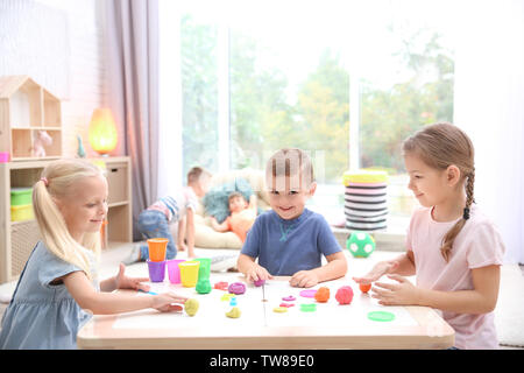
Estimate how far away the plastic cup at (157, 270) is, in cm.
148.2
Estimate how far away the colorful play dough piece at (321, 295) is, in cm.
125.7
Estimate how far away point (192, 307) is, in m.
1.16
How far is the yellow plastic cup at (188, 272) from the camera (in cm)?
142.5
